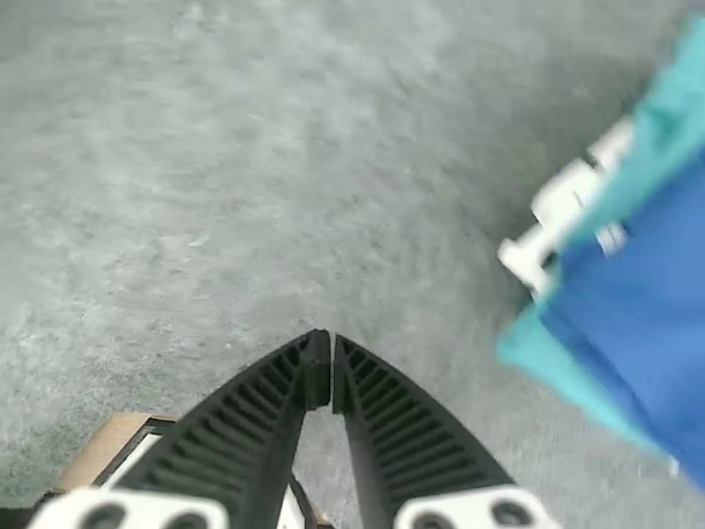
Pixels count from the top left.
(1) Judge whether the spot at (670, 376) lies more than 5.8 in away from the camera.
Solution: yes
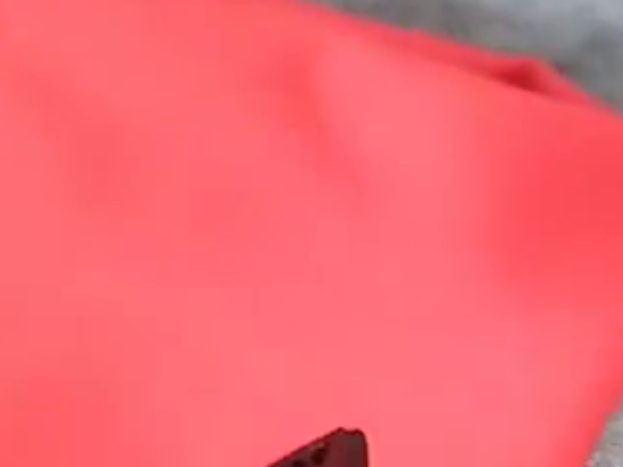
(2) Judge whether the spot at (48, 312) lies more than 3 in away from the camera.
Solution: yes
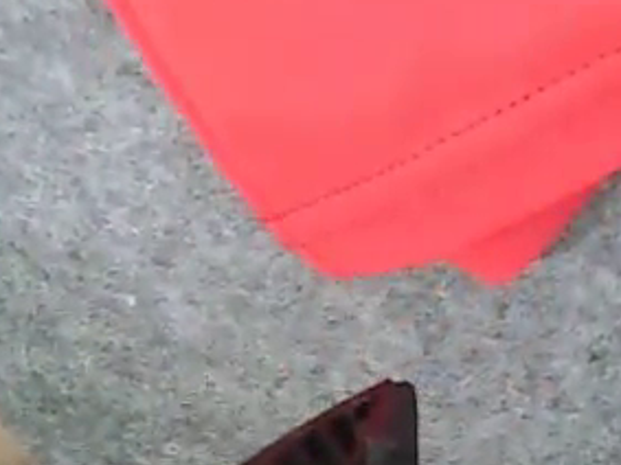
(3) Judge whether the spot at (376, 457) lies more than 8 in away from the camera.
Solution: no
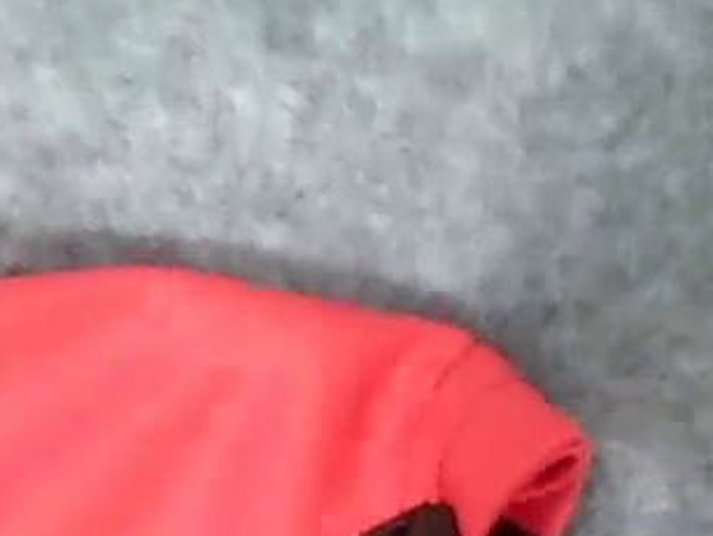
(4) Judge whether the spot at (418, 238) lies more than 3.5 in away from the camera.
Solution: yes
